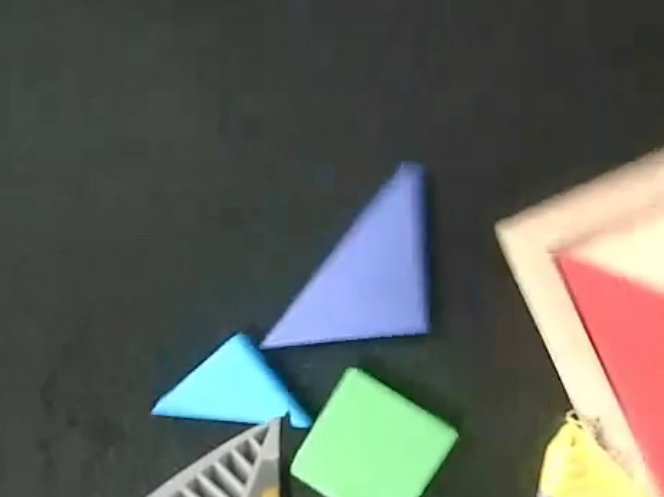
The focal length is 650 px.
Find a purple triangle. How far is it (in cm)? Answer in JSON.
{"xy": [363, 281], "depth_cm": 17.9}
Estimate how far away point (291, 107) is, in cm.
18.9
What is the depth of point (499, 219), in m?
0.179
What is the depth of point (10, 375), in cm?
20.6
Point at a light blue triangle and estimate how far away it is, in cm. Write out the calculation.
Location: (225, 389)
Edges: (230, 421), (237, 335)
Size in pixels = sqrt((237 - 230)^2 + (421 - 335)^2) = 86 px
Real size: about 2.4 cm
Depth = focal length * real size / size in pixels = 650 * 2.4 / 86 = 18.1 cm
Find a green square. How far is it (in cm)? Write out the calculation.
Location: (373, 448)
Edges: (317, 418), (425, 486)
Size in pixels = sqrt((425 - 317)^2 + (486 - 418)^2) = 128 px
Real size: about 3.4 cm
Depth = focal length * real size / size in pixels = 650 * 3.4 / 128 = 17.3 cm
